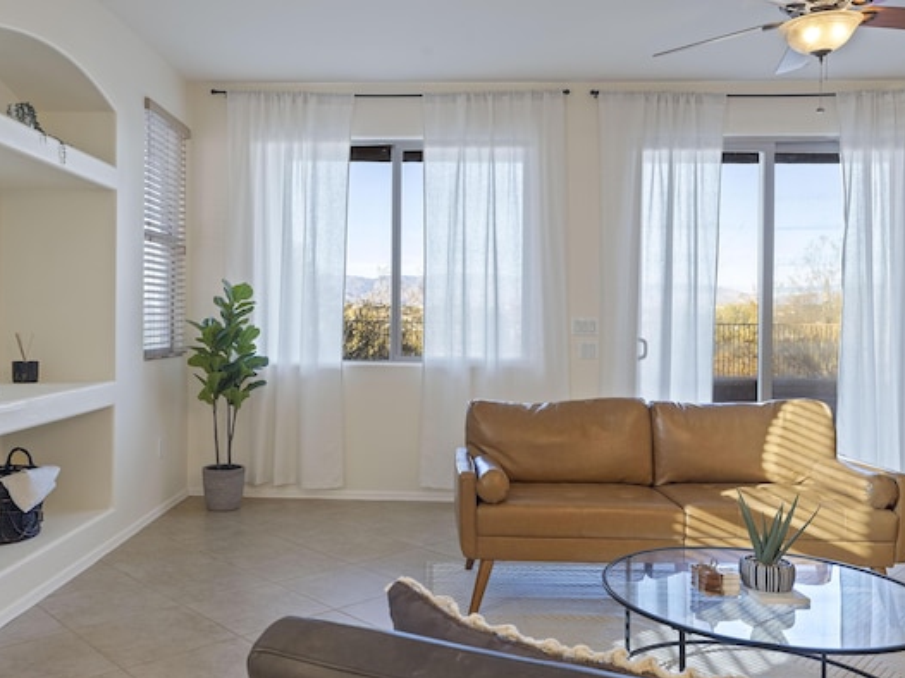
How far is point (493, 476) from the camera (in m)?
3.410
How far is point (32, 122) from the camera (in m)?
3.734
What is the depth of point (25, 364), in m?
4.289
